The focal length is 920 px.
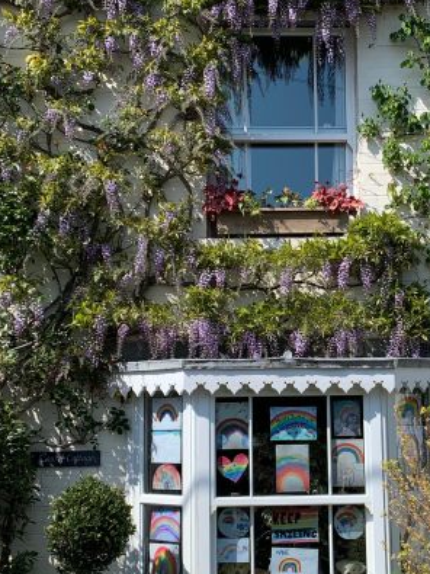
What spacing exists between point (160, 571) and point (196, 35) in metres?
4.67

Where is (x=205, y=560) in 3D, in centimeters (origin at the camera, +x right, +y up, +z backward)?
(-7, -206, -684)

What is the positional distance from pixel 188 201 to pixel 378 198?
167 cm

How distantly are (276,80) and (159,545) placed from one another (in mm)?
4269

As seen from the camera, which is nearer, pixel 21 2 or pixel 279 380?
pixel 279 380

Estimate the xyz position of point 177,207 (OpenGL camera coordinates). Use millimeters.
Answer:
(-307, 669, -7955)

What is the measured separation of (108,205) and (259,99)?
5.71 ft

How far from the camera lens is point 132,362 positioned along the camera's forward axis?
7.60 m

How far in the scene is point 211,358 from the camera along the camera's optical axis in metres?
7.37

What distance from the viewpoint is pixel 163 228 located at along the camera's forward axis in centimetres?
782

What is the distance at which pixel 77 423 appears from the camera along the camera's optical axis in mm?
7688

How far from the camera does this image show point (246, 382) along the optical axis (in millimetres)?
7041

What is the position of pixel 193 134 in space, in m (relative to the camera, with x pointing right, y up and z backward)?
(-0.17, 1.31, -8.15)

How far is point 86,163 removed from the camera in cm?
808

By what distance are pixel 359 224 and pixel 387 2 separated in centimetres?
215

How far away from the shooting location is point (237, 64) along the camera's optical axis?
27.5 feet

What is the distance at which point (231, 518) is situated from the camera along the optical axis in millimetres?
7009

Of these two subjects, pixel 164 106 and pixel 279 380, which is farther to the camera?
pixel 164 106

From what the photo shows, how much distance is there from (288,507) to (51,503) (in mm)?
1996

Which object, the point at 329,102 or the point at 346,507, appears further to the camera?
the point at 329,102

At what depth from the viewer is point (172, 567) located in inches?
280
